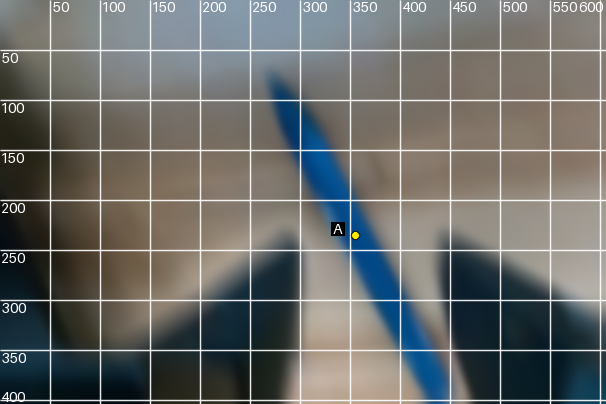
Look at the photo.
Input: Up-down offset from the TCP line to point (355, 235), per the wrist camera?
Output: up by 0.005 metres
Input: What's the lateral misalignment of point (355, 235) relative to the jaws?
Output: left by 0.006 metres
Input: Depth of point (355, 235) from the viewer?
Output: 0.111 metres
